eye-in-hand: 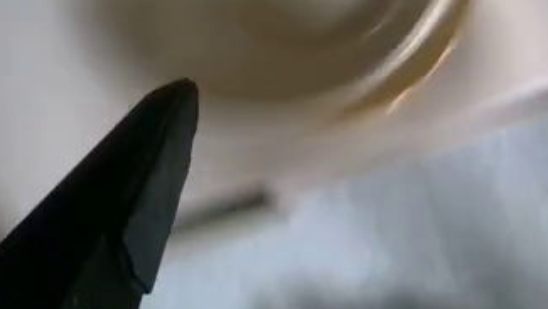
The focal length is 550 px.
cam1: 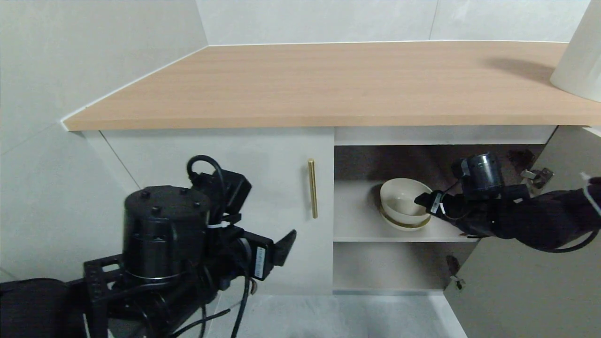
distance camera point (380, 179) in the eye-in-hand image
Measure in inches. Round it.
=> around 26 in
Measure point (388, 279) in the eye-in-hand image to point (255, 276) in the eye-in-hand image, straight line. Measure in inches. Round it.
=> around 7 in
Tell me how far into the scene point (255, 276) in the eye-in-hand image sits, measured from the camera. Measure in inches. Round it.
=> around 29 in
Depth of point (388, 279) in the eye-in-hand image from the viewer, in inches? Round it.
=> around 26 in
